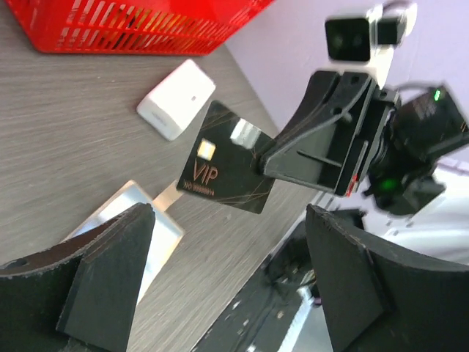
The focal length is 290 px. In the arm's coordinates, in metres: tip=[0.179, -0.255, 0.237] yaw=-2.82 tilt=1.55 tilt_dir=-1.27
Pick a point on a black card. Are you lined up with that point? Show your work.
Black card: pixel (220, 172)
Spot straight below the gripper: (77, 301)
Error right in the image ≈ 0.002 m
Error up in the image ≈ 0.033 m
Image right, in the arm's axes = (cos(yaw), sin(yaw)) = (cos(-2.82), sin(-2.82)) = (-0.949, -0.316)
Image up, in the arm's axes = (-sin(yaw), cos(yaw)) = (0.316, -0.949)
Move = error right · image right + error up · image up = 0.002 · (-0.949, -0.316) + 0.033 · (0.316, -0.949) = (0.009, -0.032) m
Target = tip + move = (0.179, -0.255) + (0.009, -0.032) = (0.188, -0.287) m
Length of the move = √(0.009² + (-0.032)²) = 0.033 m
Lined up (within 0.02 m)? 0.033 ≥ 0.02, so no
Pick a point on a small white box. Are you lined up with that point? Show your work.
Small white box: pixel (171, 105)
Spot straight below the gripper: (77, 301)
Error right in the image ≈ 0.032 m
Error up in the image ≈ 0.277 m
Image right, in the arm's axes = (cos(yaw), sin(yaw)) = (cos(-2.82), sin(-2.82)) = (-0.949, -0.316)
Image up, in the arm's axes = (-sin(yaw), cos(yaw)) = (0.316, -0.949)
Move = error right · image right + error up · image up = 0.032 · (-0.949, -0.316) + 0.277 · (0.316, -0.949) = (0.057, -0.273) m
Target = tip + move = (0.179, -0.255) + (0.057, -0.273) = (0.236, -0.528) m
Length of the move = √(0.057² + (-0.273)²) = 0.279 m
Lined up (within 0.02 m)? 0.279 ≥ 0.02, so no
